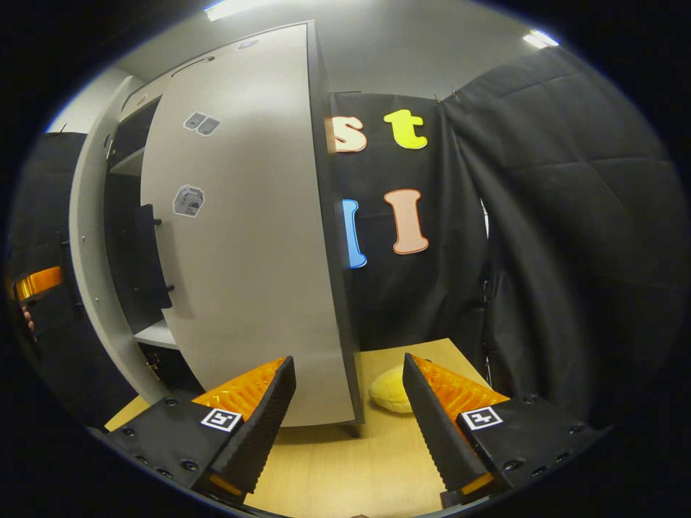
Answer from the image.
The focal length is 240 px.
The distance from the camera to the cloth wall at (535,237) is 0.58 m.
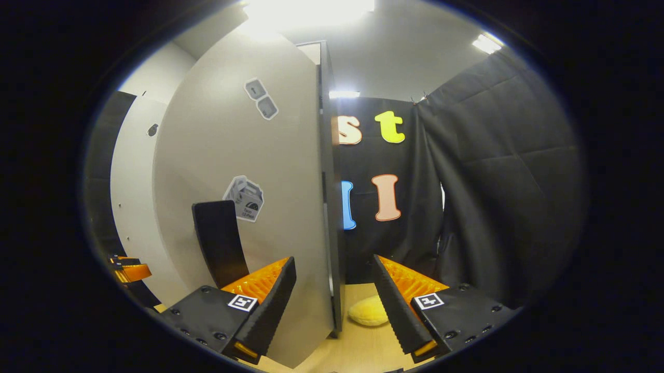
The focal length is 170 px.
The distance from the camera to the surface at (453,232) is 0.73 m.
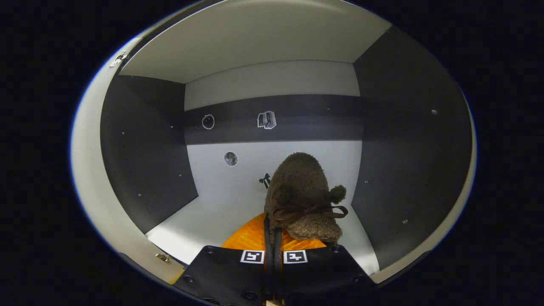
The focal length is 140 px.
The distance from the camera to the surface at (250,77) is 0.30 m.
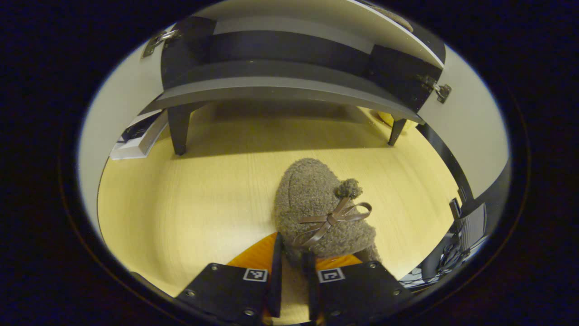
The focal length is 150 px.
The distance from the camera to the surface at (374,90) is 0.22 m.
